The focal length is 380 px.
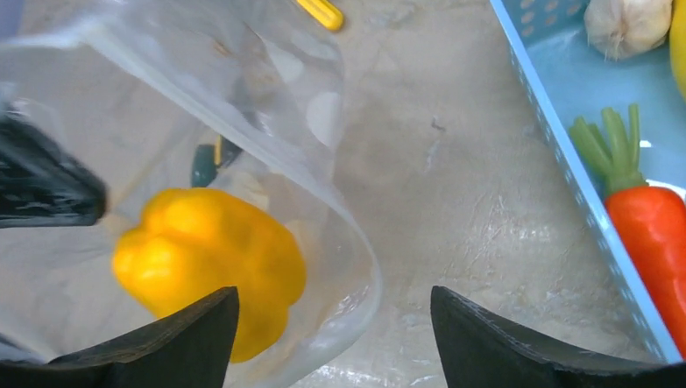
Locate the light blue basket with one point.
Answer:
(556, 145)

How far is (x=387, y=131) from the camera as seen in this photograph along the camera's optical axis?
12.56 inches

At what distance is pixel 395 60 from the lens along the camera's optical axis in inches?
12.87

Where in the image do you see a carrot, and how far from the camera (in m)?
(661, 250), 0.201 m

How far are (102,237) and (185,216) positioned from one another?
358 mm

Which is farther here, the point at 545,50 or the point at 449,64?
the point at 449,64

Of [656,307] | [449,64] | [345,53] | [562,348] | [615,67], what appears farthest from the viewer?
[345,53]

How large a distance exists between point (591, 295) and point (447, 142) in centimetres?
14.3

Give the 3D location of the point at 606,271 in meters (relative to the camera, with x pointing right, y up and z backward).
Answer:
(0.169, -0.050, -0.242)

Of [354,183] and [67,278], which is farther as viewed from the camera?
[67,278]

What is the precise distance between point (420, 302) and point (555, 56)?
203 millimetres

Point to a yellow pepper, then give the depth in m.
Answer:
(210,268), 0.160 m

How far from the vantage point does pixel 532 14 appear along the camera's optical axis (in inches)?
9.76

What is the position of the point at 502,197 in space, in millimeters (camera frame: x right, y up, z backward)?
(115, -3, -275)

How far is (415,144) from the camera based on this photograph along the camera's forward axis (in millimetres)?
307

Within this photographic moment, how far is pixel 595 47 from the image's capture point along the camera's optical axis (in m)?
0.251

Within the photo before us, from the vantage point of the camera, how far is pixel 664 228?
202 millimetres

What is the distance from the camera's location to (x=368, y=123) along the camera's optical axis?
1.075 ft

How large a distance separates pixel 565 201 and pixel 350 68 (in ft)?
0.672

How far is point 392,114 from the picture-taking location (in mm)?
320
